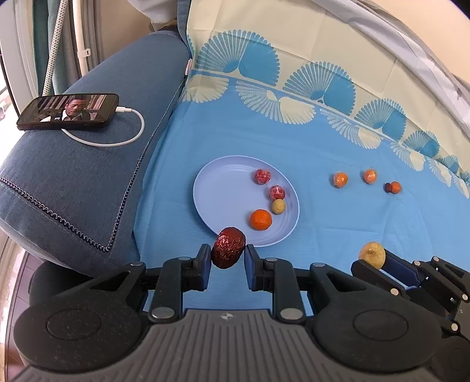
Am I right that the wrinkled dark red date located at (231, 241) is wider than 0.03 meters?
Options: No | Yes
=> No
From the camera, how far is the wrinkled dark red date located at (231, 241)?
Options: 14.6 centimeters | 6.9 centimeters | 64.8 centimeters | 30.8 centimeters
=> 14.6 centimeters
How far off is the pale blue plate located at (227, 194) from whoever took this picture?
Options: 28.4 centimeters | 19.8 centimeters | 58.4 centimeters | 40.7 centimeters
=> 40.7 centimeters
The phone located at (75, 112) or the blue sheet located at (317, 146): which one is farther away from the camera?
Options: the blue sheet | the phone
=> the blue sheet
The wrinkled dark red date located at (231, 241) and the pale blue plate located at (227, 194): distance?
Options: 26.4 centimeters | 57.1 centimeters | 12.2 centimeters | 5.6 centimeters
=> 26.4 centimeters
